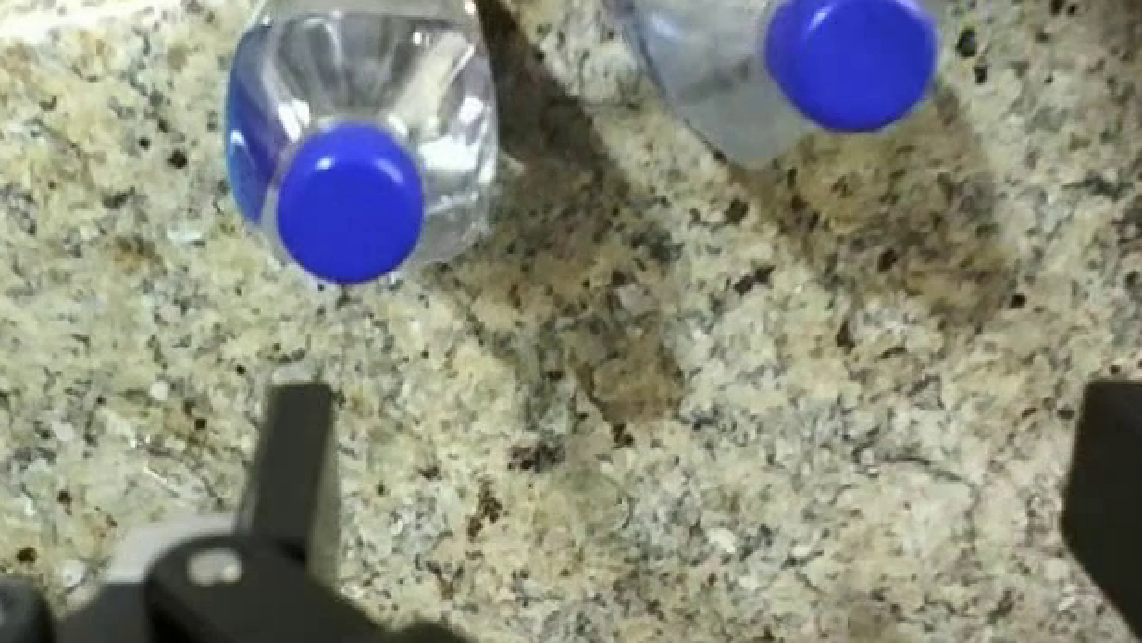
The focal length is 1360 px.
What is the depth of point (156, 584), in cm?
11.5
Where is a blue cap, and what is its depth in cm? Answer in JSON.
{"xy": [850, 34], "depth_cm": 26.0}
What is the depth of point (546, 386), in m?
0.491
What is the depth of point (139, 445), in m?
0.496
